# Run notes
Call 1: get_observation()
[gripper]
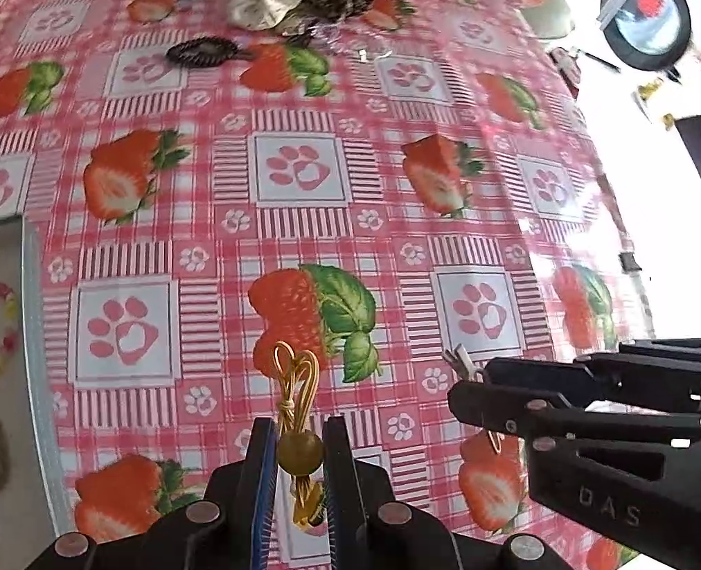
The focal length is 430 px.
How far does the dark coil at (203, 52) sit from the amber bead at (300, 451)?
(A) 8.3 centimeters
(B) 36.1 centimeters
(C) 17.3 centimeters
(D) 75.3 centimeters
B

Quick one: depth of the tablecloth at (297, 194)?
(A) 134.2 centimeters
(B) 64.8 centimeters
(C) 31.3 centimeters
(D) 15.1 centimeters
C

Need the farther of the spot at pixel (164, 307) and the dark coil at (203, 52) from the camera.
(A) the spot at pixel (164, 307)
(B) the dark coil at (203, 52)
B

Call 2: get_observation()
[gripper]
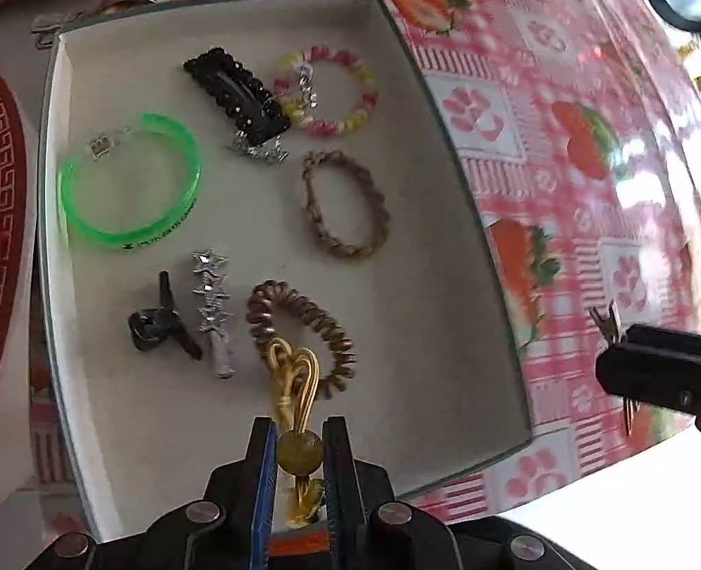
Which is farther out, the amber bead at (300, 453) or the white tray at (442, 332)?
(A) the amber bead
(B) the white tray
B

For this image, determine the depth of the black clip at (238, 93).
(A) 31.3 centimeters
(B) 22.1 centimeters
B

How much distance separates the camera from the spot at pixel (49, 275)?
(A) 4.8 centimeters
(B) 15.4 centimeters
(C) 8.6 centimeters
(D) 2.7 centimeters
B

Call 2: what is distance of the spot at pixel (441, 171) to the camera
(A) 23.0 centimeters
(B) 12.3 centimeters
A

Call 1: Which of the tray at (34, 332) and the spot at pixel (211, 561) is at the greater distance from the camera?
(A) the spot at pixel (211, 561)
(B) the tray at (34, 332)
B

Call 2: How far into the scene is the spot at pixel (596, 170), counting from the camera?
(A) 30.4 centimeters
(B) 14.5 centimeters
A

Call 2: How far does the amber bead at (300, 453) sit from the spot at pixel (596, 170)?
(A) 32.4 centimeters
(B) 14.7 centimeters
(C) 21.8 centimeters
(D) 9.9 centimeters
A

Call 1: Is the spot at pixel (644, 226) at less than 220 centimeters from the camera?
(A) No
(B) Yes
B

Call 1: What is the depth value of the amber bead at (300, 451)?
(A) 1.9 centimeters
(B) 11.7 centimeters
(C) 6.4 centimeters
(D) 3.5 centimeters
B

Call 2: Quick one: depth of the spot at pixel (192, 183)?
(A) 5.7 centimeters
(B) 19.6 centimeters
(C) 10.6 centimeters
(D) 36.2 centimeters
B

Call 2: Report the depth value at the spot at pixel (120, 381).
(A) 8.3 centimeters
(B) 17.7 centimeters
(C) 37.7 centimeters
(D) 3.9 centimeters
B

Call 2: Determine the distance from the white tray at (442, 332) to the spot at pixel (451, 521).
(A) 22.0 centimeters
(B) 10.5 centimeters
B

